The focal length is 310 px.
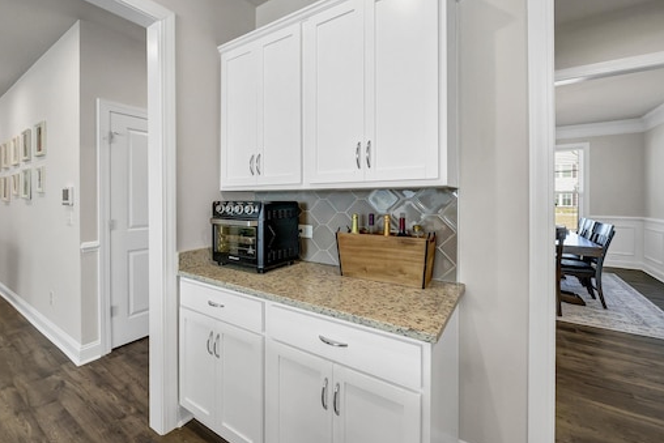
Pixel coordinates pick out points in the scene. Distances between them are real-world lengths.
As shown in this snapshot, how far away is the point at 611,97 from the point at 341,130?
16.8ft

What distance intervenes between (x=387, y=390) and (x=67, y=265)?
2927 mm

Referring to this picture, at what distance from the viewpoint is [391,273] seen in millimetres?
1574

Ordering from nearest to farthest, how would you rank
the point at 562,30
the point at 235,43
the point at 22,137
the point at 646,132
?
1. the point at 235,43
2. the point at 562,30
3. the point at 22,137
4. the point at 646,132

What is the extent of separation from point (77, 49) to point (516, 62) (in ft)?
10.3

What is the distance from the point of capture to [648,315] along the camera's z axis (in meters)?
3.82

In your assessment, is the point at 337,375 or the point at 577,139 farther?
the point at 577,139

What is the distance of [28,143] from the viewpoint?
3185mm

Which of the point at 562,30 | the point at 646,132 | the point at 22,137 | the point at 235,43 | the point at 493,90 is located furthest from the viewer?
the point at 646,132

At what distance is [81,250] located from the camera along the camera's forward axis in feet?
8.01

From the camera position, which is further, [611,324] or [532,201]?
[611,324]

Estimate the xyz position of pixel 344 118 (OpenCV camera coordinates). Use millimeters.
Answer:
(54, -519, 1552)

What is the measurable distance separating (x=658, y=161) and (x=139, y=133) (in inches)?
301

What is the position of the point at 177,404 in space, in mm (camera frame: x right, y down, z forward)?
(-919, 1068, 1848)

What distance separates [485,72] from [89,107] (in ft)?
9.54

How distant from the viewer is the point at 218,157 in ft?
6.70

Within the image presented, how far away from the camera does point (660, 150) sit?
17.9 ft

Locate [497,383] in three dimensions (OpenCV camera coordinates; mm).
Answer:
(764, 753, 1585)

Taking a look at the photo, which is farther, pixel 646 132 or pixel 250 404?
pixel 646 132

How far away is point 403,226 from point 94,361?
2.75 metres

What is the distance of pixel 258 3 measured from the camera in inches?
89.2

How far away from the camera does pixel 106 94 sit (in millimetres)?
2551

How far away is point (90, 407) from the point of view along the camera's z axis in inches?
78.4
